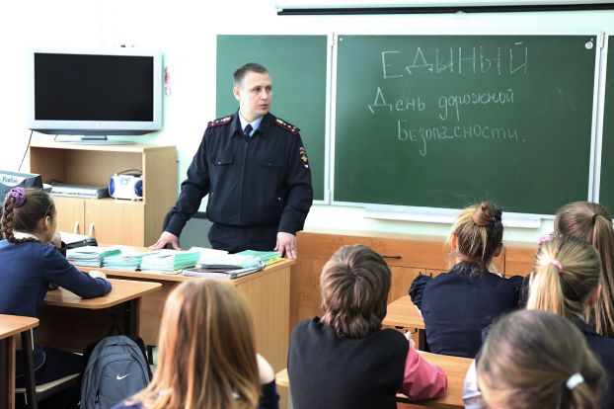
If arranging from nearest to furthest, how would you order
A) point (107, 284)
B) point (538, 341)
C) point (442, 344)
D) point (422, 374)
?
point (538, 341), point (422, 374), point (442, 344), point (107, 284)

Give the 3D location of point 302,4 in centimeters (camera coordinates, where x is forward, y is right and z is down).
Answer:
(580, -3, -137)

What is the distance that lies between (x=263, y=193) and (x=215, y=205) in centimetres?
29

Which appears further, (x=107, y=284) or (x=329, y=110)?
(x=329, y=110)

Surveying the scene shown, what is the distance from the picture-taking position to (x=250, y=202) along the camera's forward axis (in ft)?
15.5

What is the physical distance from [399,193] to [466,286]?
277 centimetres

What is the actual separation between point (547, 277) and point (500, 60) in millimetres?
3362

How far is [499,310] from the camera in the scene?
2947mm

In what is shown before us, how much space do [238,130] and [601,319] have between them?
8.38ft

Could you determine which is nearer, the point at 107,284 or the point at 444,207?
the point at 107,284

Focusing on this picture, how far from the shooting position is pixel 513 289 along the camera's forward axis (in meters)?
2.98

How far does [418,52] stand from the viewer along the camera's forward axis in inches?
218

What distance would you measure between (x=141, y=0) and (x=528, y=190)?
3175mm

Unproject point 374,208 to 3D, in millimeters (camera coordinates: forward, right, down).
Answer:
(5793, 463, 30)

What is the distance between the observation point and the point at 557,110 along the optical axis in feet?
17.5

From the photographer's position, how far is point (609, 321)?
2.75 metres

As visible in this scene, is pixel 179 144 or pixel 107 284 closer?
pixel 107 284

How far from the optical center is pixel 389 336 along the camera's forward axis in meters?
2.38

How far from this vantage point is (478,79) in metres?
5.46

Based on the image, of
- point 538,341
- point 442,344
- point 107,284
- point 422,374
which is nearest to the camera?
point 538,341

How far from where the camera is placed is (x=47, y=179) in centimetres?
656

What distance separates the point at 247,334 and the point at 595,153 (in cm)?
407

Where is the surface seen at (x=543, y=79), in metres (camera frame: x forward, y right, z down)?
(5.33, 1.49, -0.79)
